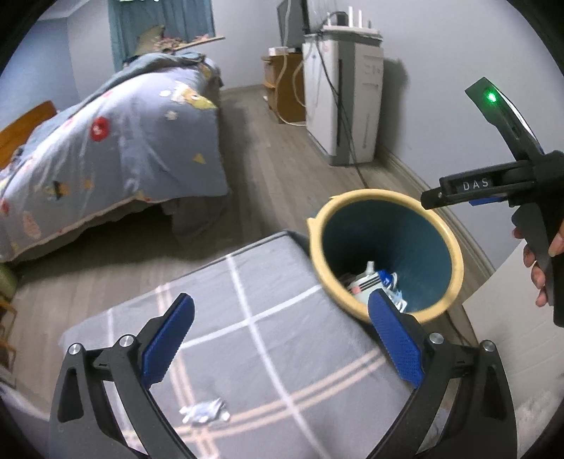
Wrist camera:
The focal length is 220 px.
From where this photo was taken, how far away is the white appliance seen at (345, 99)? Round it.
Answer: Looks like 28 inches.
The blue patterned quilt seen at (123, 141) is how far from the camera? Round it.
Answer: Maybe 17 inches.
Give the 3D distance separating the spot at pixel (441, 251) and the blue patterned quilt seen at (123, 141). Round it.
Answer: Around 30 inches, point to point.
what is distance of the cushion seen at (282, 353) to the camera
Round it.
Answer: The depth is 9 inches.
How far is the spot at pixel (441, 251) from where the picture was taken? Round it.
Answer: Depth: 12 inches.
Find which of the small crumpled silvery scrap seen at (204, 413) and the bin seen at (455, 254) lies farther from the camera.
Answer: The bin is the farther one.
